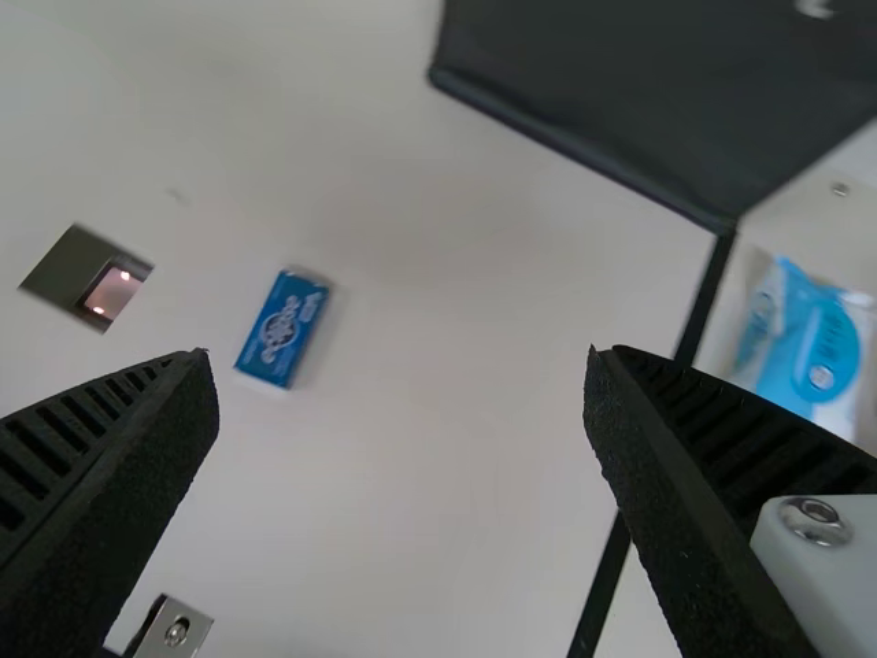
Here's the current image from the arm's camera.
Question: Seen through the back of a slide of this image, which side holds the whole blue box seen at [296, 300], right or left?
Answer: right

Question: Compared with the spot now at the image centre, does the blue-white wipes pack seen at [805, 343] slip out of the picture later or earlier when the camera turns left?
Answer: earlier

